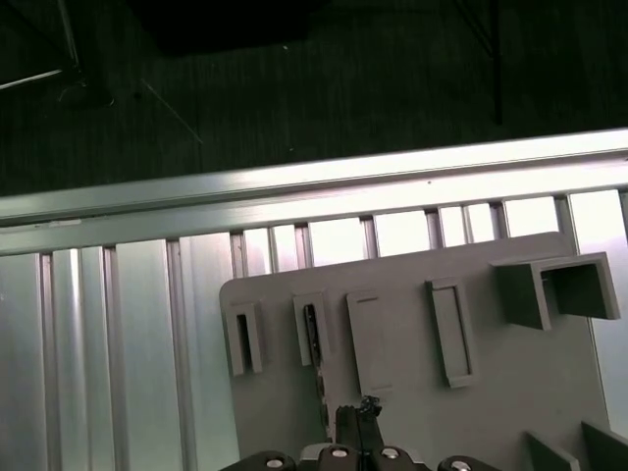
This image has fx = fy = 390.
viewer distance to the bare tray near <490, 392>:
219 mm
viewer distance to the spot at <617, 105>:
1057 mm
the spot at <212, 69> depth from viewpoint:
1079 mm
Euclidean the spot at <281, 128>–the bare tray near <490, 392>:
950 mm
the spot at <326, 122> distance from the spot at <617, 105>:
805 mm
